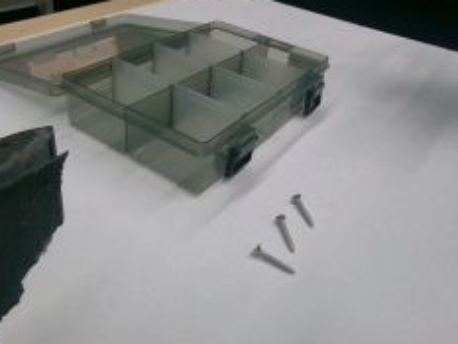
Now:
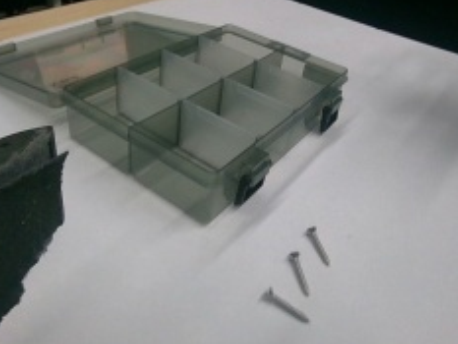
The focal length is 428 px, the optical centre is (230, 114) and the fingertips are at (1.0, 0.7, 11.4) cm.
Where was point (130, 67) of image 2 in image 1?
[125, 58]
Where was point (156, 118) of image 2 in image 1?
[150, 100]
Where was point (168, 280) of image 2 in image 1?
[163, 241]
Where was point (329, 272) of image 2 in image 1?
[313, 232]
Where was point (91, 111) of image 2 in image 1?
[91, 96]
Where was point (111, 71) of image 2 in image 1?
[107, 62]
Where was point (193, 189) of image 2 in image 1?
[188, 163]
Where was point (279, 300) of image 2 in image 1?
[266, 255]
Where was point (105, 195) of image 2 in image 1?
[103, 173]
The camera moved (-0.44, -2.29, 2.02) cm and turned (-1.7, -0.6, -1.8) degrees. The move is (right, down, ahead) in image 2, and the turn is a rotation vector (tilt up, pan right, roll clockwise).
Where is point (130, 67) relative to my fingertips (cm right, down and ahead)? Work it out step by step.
In image 1: (125, 58)
Lens distortion: small
Without the rotation = (125, 58) rotated by (1.7, 0.6, 1.8) degrees = (131, 42)
Parallax in y = 42 - 67 = -25 px
Pixels from centre = 42 - 114 = -72 px
Depth = (focal length * move down - pixels from centre * move ahead) / parallax = (428 * (-2.29) - (-72) * 2.02) / (-25) = (-980.12 - (-145.44)) / (-25) = -834.68 / (-25) = 33.4 cm
Right of the camera = (x - centre x) * depth / focal length = (130 - 230) * 33.4 / 428 = -7.8 cm
Down from the camera = (y - centre y) * depth / focal length = (67 - 114) * 33.4 / 428 = -3.7 cm
Offset = (right, down, depth) - fingertips = (-7.8, -3.7, 33.4) - (1.0, 0.7, 11.4) = (-8.8, -4.4, 22.0) cm
Between the fingers? no
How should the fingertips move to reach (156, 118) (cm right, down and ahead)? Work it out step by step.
In image 1: (150, 100)
Lens distortion: small
Without the rotation = (150, 100) rotated by (1.7, 0.6, 1.8) degrees = (155, 85)
Parallax in y = 85 - 118 = -33 px
Pixels from centre = 85 - 114 = -29 px
Depth = (focal length * move down - pixels from centre * move ahead) / parallax = (428 * (-2.29) - (-29) * 2.02) / (-33) = (-980.12 - (-58.58)) / (-33) = -921.54 / (-33) = 27.9 cm
Right of the camera = (x - centre x) * depth / focal length = (156 - 230) * 27.9 / 428 = -4.8 cm
Down from the camera = (y - centre y) * depth / focal length = (118 - 114) * 27.9 / 428 = 0.3 cm
Offset = (right, down, depth) - fingertips = (-4.8, 0.3, 27.9) - (1.0, 0.7, 11.4) = (-5.8, -0.4, 16.5) cm
Between the fingers? no
